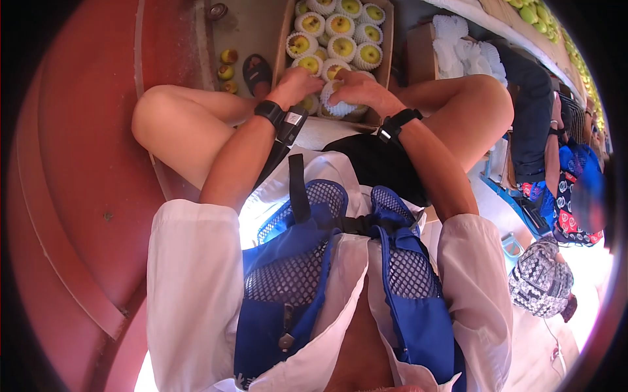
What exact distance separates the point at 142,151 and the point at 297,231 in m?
0.360

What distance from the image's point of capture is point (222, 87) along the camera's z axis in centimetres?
57.8

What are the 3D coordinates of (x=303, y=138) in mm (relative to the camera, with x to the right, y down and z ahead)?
(-32, -234, 702)

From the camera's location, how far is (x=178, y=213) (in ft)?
0.698

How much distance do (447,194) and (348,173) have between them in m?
0.187

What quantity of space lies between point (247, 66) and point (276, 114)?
415 mm

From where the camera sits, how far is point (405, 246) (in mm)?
229

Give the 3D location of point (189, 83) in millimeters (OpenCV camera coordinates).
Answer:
(-383, -373, 457)

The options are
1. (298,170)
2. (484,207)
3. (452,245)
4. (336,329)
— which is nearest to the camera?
(336,329)

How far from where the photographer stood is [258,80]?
0.569 m

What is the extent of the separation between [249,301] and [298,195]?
0.200 meters

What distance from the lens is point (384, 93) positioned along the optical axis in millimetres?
282

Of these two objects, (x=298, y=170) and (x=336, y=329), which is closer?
(x=336, y=329)

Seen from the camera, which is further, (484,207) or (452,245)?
(484,207)

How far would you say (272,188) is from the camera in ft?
1.255

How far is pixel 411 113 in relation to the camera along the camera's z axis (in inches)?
11.22

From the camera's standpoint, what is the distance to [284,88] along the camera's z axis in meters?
0.332

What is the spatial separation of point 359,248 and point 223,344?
0.173 metres

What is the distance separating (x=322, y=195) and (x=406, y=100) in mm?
341

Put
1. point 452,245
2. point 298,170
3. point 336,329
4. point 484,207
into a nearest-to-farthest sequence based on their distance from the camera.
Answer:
point 336,329 < point 452,245 < point 298,170 < point 484,207

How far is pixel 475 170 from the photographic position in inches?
29.26

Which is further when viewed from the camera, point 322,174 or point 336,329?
point 322,174

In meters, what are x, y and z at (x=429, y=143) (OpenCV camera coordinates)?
(0.183, -0.092, 0.264)
